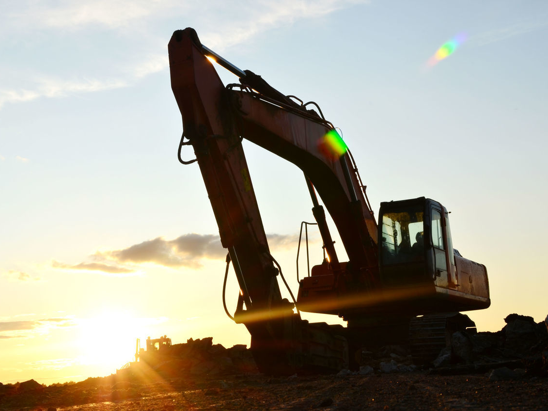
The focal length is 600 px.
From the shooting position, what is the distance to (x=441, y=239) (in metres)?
12.5

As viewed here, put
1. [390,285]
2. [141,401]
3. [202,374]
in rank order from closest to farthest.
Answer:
[141,401] → [390,285] → [202,374]

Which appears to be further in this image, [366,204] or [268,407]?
[366,204]

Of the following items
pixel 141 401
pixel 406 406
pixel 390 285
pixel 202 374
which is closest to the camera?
pixel 406 406

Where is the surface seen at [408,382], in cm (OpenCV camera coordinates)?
(206, 271, 926)

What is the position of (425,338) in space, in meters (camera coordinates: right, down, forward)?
(3.19, 2.80, 12.81)

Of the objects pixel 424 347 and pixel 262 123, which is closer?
pixel 262 123

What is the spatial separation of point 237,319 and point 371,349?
6.93 metres

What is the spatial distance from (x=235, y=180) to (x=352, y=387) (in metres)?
3.58

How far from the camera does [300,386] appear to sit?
9324mm

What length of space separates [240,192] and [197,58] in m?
2.10

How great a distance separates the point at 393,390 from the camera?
8.08 metres

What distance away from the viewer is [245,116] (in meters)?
9.59

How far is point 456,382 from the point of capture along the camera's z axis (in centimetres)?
865

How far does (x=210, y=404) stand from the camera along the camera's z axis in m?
7.63

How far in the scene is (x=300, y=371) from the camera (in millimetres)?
10997

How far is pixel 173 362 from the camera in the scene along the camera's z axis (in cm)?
1886

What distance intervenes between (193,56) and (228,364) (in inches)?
485

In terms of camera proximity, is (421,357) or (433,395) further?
(421,357)

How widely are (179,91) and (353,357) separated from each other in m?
7.90

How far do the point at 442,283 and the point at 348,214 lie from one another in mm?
2310

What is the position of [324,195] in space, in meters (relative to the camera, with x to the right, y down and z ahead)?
(1.03, -0.20, 12.28)

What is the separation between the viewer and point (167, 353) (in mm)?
19960
